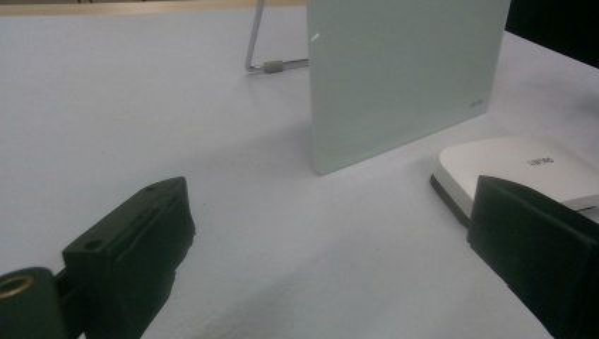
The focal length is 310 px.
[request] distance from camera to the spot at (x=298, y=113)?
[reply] 25.6 cm, roughly.
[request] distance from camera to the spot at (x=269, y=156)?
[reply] 21.1 cm, roughly.
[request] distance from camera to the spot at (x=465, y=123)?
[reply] 28.2 cm, roughly.
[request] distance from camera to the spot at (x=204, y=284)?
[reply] 14.0 cm, roughly.
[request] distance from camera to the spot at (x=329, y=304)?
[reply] 14.1 cm, roughly.
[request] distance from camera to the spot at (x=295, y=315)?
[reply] 13.6 cm, roughly.
